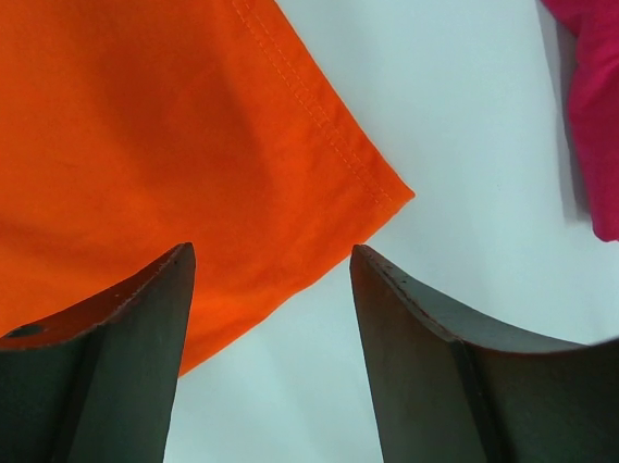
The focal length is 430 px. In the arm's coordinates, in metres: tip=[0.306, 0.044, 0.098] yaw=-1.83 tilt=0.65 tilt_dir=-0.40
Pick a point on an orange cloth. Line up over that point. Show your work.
Orange cloth: at (126, 103)
Going straight down, the gripper lands at: (258, 197)
Error right in the picture ≈ -0.064 m
Error up in the picture ≈ 0.050 m
Picture right, in the arm's axes = (cos(yaw), sin(yaw)) = (cos(-1.83), sin(-1.83)) = (-0.256, -0.967)
Picture up, in the arm's axes = (-sin(yaw), cos(yaw)) = (0.967, -0.256)
Move = error right · picture right + error up · picture up = -0.064 · (-0.256, -0.967) + 0.050 · (0.967, -0.256) = (0.065, 0.049) m
Goal = tip + move = (0.306, 0.044) + (0.065, 0.049) = (0.371, 0.093) m
Distance to move = √(0.065² + 0.049²) = 0.081 m
Lined up before moving (within 0.02 m)? 0.081 ≥ 0.02, so no
